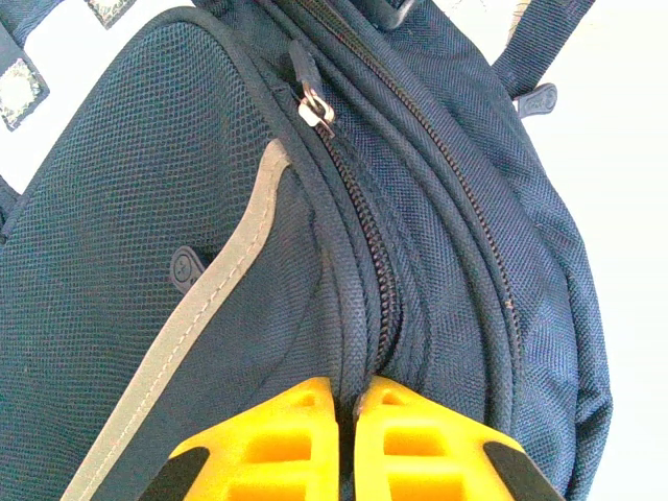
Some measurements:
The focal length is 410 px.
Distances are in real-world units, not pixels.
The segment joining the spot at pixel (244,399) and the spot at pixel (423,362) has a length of 5.2 centimeters.
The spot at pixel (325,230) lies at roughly 8.7 centimeters from the camera.
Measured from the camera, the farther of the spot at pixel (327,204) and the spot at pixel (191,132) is the spot at pixel (191,132).
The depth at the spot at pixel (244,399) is 11.3 centimeters.
